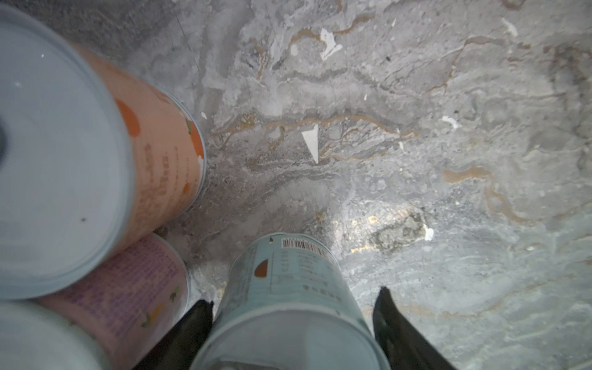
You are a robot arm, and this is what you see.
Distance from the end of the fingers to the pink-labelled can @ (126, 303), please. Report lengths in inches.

~2.6 in

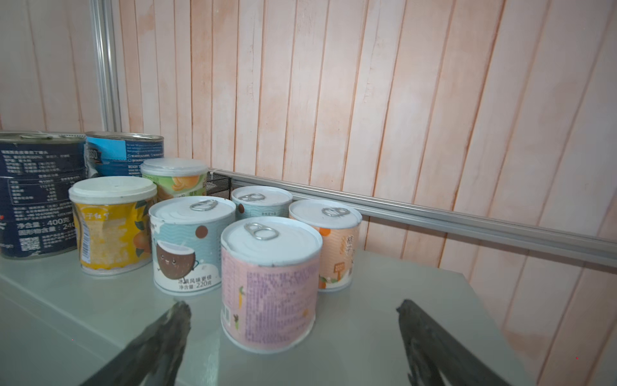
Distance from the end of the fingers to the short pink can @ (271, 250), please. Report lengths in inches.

~2.0 in

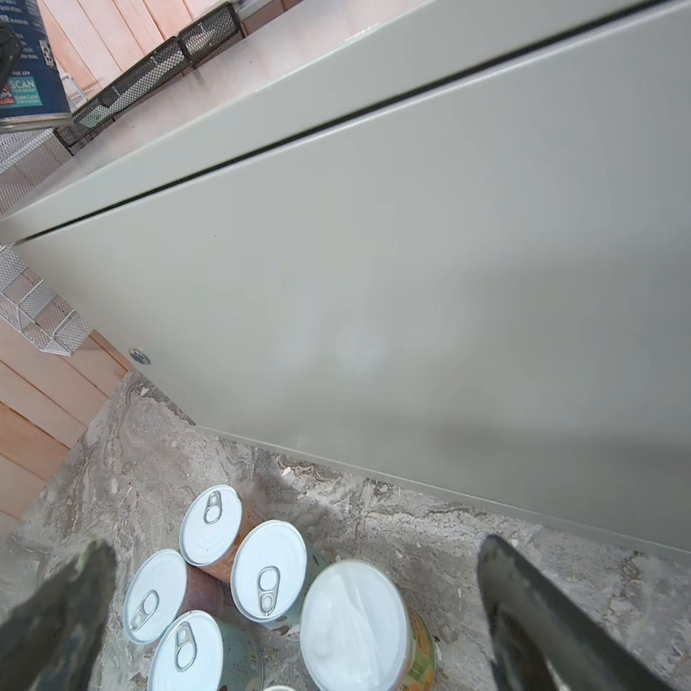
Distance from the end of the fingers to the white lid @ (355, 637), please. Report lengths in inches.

~8.1 in

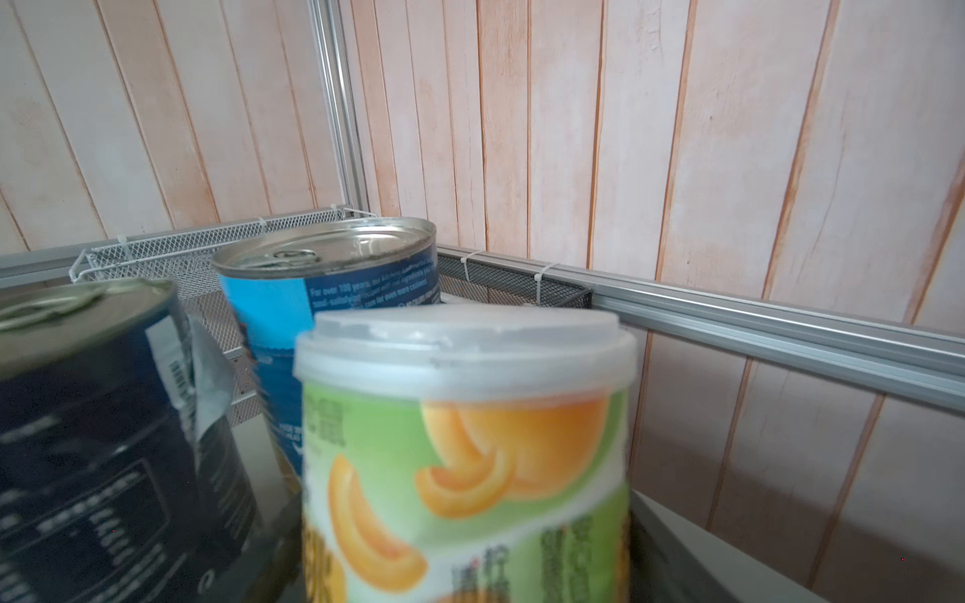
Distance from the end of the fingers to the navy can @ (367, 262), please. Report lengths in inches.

~2.6 in

